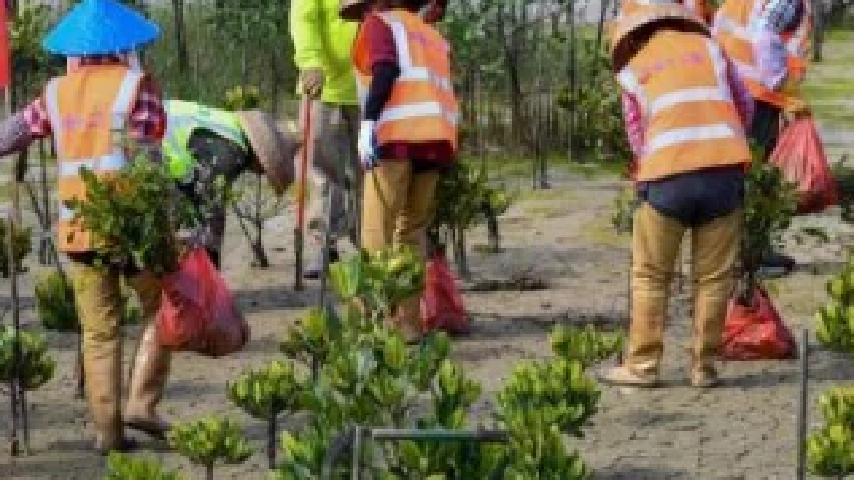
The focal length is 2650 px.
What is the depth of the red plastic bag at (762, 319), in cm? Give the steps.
Opposite edges: (720, 346), (796, 345)
True size ≈ 29.6 cm
Size in pixels = √((796 - 720)² + (346 - 345)²) = 76 px
Depth = focal length · true size / size in pixels = 2650 · 29.6 / 76 = 1032.1 cm
